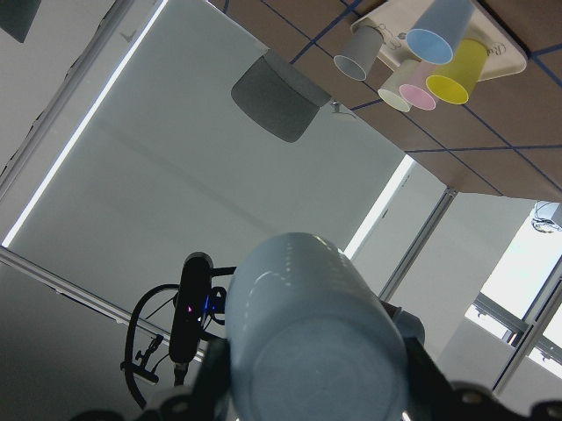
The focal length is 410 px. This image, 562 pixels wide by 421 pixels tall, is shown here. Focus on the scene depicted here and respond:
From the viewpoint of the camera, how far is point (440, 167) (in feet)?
4.281

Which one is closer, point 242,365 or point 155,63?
point 242,365

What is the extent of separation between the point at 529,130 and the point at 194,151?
178.9 cm

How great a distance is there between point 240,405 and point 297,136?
205.1cm

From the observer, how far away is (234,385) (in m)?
0.124

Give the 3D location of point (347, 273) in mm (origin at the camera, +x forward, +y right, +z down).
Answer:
(143, 23, 22)

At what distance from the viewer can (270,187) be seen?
2391 mm

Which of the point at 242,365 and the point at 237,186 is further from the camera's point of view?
the point at 237,186

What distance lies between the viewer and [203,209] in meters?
2.347

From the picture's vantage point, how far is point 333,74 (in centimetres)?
113.8

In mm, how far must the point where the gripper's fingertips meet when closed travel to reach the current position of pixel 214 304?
223

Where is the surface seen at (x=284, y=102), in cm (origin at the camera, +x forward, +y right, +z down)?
(207.2, 0.6, -55.1)

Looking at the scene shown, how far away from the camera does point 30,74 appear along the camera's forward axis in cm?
214.1

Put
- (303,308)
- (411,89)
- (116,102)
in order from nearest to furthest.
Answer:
(303,308)
(411,89)
(116,102)

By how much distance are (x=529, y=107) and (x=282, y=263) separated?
0.776m

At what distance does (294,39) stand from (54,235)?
182.4cm

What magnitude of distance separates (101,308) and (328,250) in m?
1.232

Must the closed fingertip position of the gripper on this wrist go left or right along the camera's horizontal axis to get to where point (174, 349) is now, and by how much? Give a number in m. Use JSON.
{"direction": "left", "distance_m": 0.118}

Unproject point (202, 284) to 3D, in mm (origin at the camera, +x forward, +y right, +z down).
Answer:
(354, -70, 64)

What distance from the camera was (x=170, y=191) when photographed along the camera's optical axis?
90.70 inches

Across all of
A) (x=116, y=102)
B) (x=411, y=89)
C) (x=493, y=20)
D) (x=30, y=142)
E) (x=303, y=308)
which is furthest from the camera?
(x=116, y=102)

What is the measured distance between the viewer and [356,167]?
2.459m

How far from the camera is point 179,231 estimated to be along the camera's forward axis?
7.691 ft

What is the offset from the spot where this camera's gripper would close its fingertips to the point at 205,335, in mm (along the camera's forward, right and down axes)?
(224, -84, 60)

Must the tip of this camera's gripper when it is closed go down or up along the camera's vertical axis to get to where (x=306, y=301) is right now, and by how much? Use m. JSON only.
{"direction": "up", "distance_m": 0.031}

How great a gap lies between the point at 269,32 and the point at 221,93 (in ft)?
3.906
